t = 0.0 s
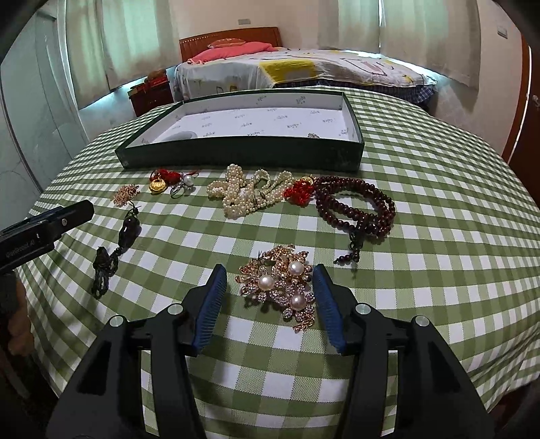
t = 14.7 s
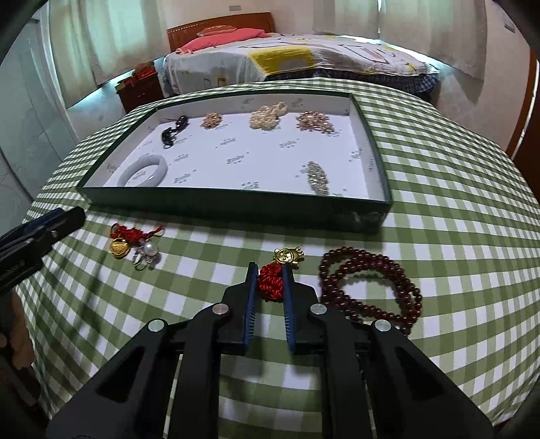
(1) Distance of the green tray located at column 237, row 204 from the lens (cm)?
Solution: ~13.8 cm
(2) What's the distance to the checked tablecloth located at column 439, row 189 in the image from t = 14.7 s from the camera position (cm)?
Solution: ~16.1 cm
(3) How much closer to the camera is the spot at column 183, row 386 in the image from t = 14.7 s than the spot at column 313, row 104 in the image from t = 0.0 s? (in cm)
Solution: 28.8 cm
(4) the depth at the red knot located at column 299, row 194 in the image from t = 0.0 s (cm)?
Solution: ~16.8 cm
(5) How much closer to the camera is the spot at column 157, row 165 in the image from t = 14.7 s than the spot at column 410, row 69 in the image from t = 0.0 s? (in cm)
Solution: 72.4 cm
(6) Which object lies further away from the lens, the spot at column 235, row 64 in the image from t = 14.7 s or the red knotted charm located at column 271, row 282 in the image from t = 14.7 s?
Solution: the spot at column 235, row 64 in the image from t = 14.7 s
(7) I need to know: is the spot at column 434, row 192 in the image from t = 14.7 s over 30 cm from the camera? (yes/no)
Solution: no
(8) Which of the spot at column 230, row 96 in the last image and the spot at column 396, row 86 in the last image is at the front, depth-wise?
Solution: the spot at column 230, row 96 in the last image
